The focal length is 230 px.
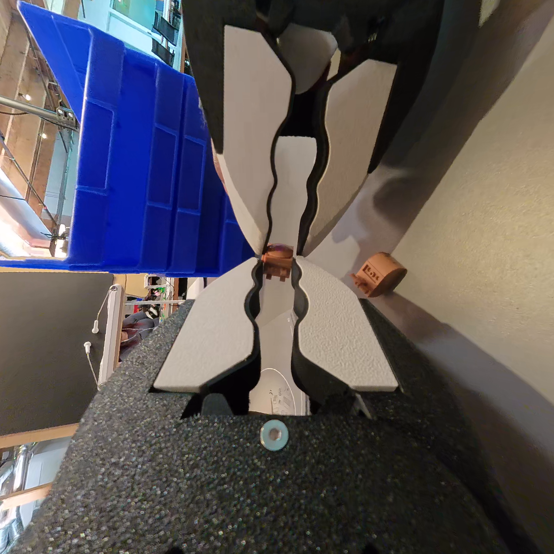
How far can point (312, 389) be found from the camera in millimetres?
72

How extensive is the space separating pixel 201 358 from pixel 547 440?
0.13 meters

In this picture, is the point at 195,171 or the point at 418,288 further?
the point at 195,171

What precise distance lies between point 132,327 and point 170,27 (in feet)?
19.39

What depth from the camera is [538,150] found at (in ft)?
0.30

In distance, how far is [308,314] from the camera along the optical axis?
8.6 centimetres

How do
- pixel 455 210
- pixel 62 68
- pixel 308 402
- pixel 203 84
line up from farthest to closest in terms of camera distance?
pixel 62 68, pixel 308 402, pixel 455 210, pixel 203 84

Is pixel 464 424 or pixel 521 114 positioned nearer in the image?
pixel 464 424

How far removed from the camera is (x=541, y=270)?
89 mm

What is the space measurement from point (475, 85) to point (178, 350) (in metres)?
0.18

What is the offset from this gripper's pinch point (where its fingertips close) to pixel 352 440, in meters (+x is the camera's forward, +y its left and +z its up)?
(-0.095, -0.017, -0.044)

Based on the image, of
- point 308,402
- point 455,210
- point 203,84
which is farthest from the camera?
point 308,402

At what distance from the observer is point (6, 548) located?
4102mm

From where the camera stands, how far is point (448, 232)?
4.61 inches

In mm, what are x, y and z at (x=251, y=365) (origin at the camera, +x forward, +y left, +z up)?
(71, 8, -27)

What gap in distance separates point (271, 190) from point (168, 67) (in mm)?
226

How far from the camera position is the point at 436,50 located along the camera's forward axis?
13.0 centimetres

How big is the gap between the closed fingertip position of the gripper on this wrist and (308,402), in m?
0.12

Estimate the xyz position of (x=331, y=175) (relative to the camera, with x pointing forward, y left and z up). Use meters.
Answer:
(0.110, -0.026, 0.048)

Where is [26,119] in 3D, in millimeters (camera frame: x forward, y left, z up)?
(4988, 5378, 3390)

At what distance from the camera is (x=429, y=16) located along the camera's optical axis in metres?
0.09

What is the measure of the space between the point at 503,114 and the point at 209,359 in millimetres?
158

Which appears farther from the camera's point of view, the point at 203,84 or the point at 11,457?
the point at 11,457

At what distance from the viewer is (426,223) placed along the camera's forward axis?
127mm

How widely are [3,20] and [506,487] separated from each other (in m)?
8.20

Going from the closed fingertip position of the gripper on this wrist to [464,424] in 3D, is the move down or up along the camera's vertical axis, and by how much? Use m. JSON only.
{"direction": "down", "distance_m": 0.045}

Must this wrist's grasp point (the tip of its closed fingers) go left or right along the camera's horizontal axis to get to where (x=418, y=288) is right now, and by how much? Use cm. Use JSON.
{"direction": "right", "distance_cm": 7.8}
